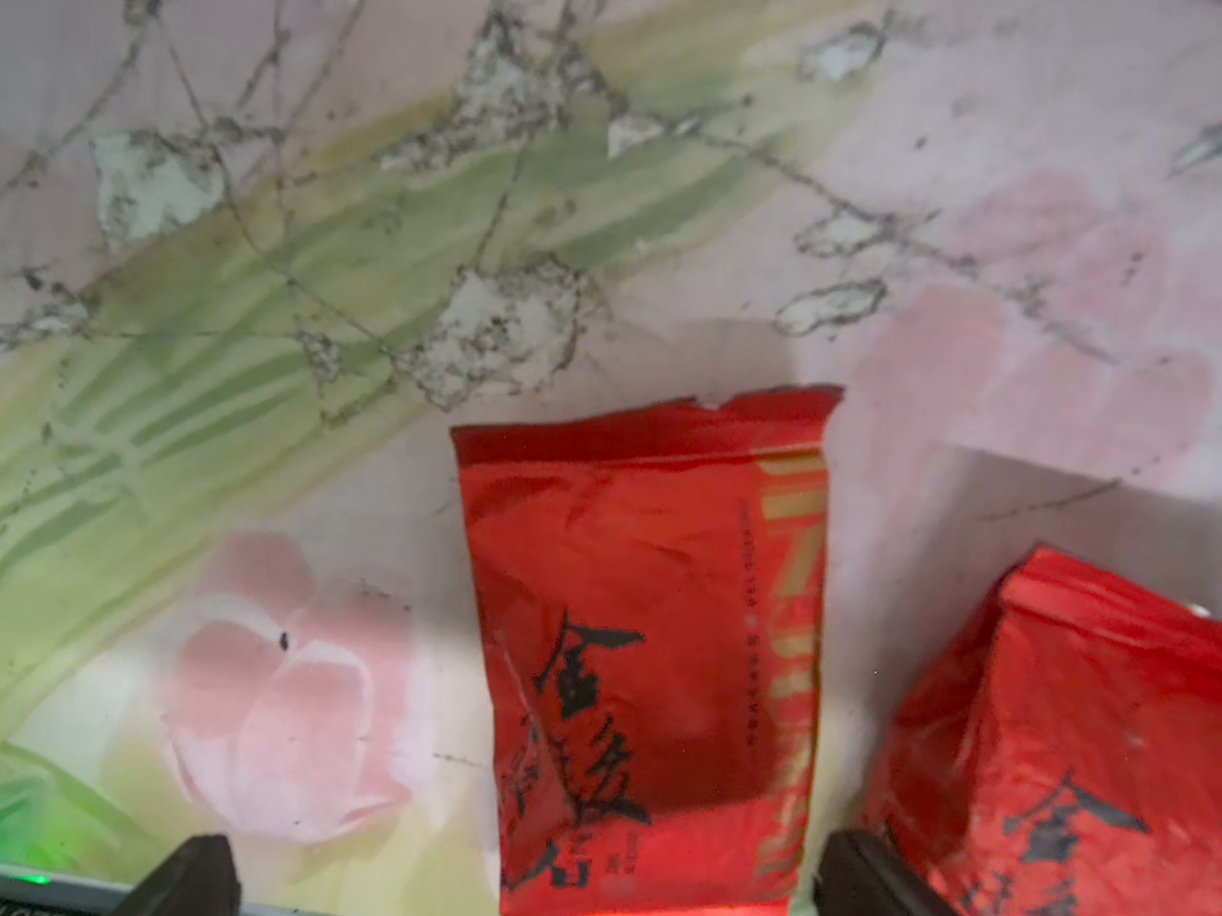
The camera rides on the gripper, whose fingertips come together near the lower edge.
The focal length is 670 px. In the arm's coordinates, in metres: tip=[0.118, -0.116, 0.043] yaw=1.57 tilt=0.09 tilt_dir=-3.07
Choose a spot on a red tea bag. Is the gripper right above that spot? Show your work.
Red tea bag: pixel (642, 519)
Spot straight below the gripper: (528, 805)
Gap right in the picture ~ 0.017 m
Gap up in the picture ~ 0.043 m
Picture right, in the arm's axes = (cos(yaw), sin(yaw)) = (cos(1.57), sin(1.57)) = (0.001, 1.000)
Picture up, in the arm's axes = (-sin(yaw), cos(yaw)) = (-1.000, 0.001)
Move = gap right * picture right + gap up * picture up = 0.017 * (0.001, 1.000) + 0.043 * (-1.000, 0.001) = (-0.043, 0.017) m
Target = tip + move = (0.118, -0.116) + (-0.043, 0.017) = (0.075, -0.099) m
Length of the move = sqrt((-0.043)**2 + 0.017**2) = 0.046 m
Lined up (within 0.02 m)? 0.046 >= 0.02, so no
